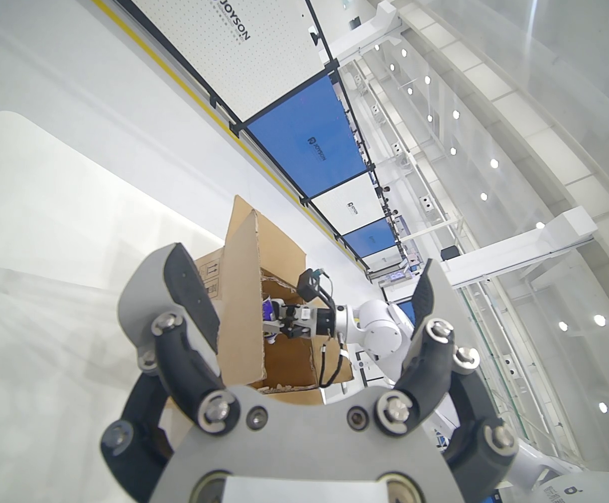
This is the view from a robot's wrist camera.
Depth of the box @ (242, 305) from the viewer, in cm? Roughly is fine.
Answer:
31
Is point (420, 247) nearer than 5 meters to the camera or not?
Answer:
no
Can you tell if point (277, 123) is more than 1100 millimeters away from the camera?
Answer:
yes
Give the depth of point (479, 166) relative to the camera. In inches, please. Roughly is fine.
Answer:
236
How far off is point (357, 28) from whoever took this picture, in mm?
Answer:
5613
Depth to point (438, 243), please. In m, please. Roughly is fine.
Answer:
6.76
